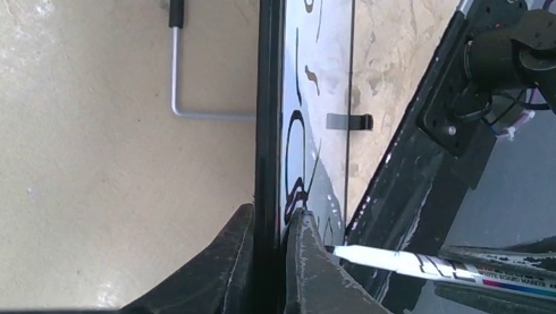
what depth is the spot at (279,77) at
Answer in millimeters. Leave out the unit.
112
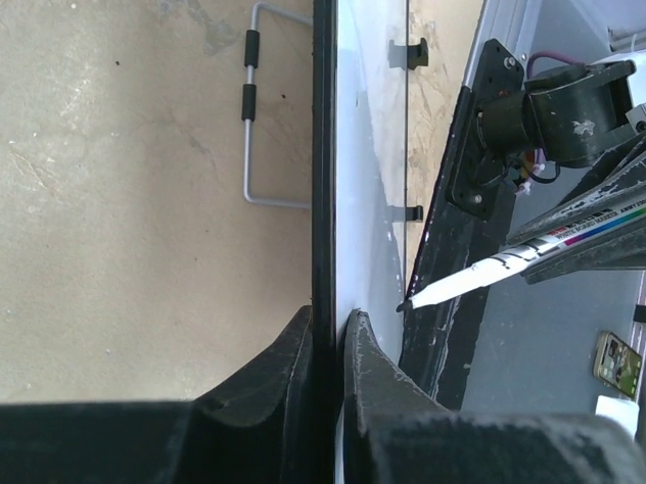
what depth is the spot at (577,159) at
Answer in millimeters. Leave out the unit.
377
